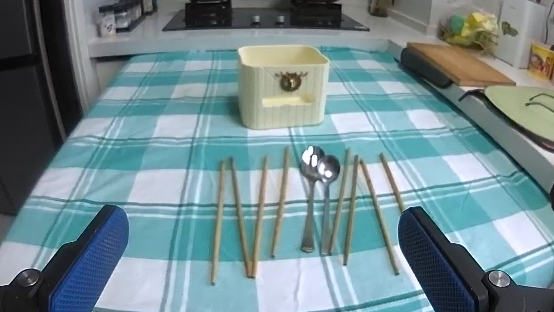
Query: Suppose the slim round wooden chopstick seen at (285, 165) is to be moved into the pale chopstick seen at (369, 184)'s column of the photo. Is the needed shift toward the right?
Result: yes
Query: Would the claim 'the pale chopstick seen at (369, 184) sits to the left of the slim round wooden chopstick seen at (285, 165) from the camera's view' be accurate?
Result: no
